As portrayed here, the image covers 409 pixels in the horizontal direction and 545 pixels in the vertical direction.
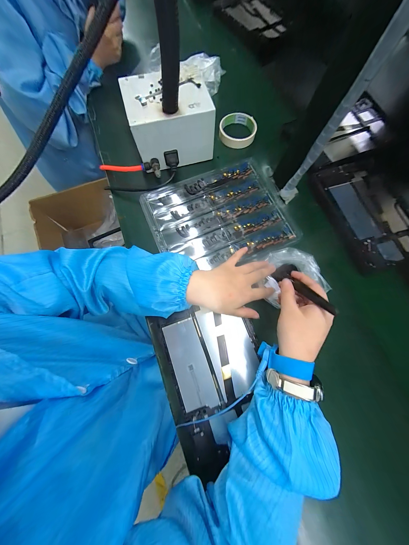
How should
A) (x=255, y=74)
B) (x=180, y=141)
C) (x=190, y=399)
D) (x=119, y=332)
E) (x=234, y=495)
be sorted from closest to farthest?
(x=234, y=495) → (x=190, y=399) → (x=119, y=332) → (x=180, y=141) → (x=255, y=74)

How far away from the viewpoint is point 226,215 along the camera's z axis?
374mm

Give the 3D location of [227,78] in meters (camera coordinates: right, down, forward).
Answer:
(0.080, -0.670, 0.609)

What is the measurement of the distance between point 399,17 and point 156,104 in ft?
1.04

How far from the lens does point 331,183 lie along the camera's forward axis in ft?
1.27

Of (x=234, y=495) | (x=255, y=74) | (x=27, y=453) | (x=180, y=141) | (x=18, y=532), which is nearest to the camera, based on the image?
(x=18, y=532)

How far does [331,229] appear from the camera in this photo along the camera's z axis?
365 mm

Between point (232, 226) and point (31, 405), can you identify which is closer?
point (31, 405)

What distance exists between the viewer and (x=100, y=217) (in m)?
0.78

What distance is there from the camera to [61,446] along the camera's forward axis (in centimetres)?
16.5

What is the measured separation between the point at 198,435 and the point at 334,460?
0.17m

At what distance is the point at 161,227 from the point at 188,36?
72.9 cm

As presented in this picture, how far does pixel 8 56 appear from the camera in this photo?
0.36 m

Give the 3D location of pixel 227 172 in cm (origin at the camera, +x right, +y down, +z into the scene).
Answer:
(5.3, -22.6, 39.8)

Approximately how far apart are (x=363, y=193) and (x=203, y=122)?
0.37 meters

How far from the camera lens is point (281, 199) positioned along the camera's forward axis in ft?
1.27

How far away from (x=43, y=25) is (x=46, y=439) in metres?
0.73

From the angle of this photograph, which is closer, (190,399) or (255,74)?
(190,399)

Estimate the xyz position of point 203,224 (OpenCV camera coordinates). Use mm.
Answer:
(-1, -100, 367)

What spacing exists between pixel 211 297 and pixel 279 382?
0.416ft

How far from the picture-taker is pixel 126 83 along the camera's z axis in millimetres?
335

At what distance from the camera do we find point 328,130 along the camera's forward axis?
0.845 feet
